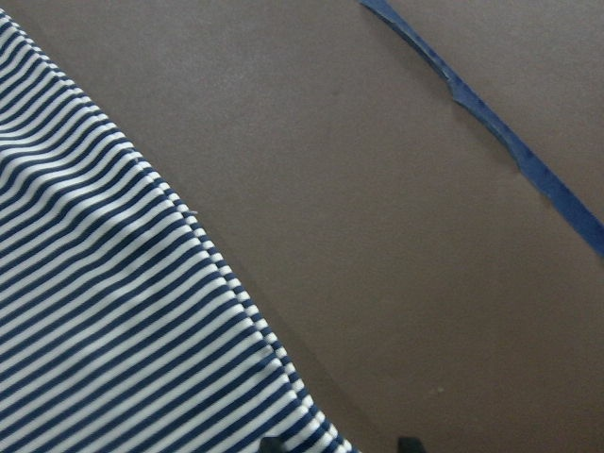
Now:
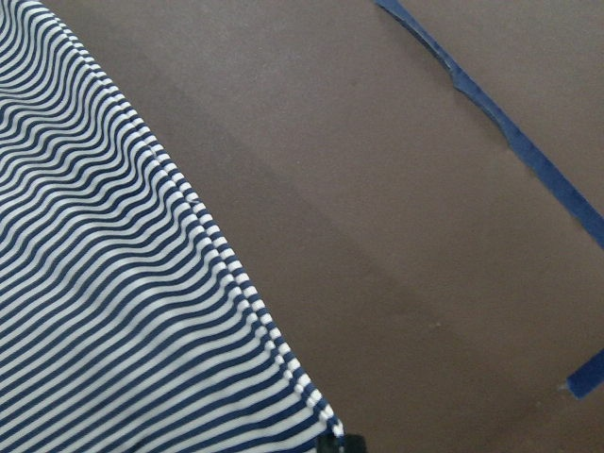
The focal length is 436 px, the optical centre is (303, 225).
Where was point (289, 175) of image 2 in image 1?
[256, 200]
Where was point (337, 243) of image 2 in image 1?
[314, 286]
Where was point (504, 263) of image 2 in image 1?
[519, 312]
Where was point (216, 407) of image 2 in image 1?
out of view
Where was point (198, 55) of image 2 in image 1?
[150, 55]
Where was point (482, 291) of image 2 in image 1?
[494, 347]
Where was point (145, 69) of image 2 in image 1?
[84, 70]
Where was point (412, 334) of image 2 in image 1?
[409, 403]
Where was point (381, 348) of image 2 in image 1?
[370, 422]
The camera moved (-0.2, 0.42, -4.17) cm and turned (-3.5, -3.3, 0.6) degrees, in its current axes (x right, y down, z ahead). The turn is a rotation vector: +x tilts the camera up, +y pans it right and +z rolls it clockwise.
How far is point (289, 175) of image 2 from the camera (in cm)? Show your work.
Same point in image 1: (256, 200)
Lens distortion: small
Without the rotation = (256, 200) rotated by (3.5, 3.3, -0.6) degrees = (281, 174)
Shift in x = 281 - 289 = -8 px, too small to triangulate
Depth ≈ 22.3 cm
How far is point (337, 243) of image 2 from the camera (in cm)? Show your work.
Same point in image 1: (314, 286)
Lens distortion: small
Without the rotation = (314, 286) rotated by (3.5, 3.3, -0.6) degrees = (340, 259)
Shift in y = 259 - 243 = 16 px
Pixels from centre = 259 - 225 = 34 px
Depth = (focal length × move down - pixels from centre × move ahead) / shift = (436 × 0.42 - 34 × (-4.17)) / 16 = (183.12 - (-141.78)) / 16 = 324.9 / 16 = 20.3 cm
